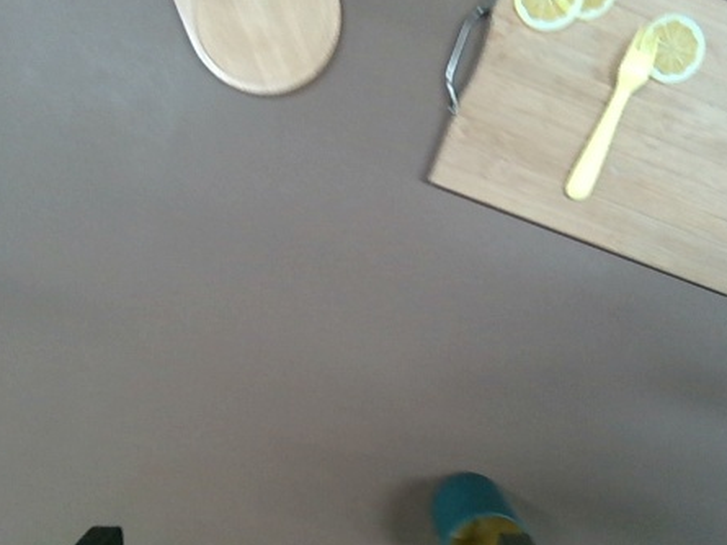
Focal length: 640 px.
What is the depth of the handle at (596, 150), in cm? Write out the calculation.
Physical size ≈ 10.4 cm
Edge pixels: (573, 197), (626, 91)
Size in the image = √((626 − 573)² + (197 − 91)²) = 119 px
Depth = focal length × physical size ÷ size in the image = 640 × 10.4 ÷ 119 = 55.9 cm
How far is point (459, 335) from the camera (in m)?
0.623
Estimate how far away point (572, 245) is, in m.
0.608
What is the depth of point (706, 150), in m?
0.584
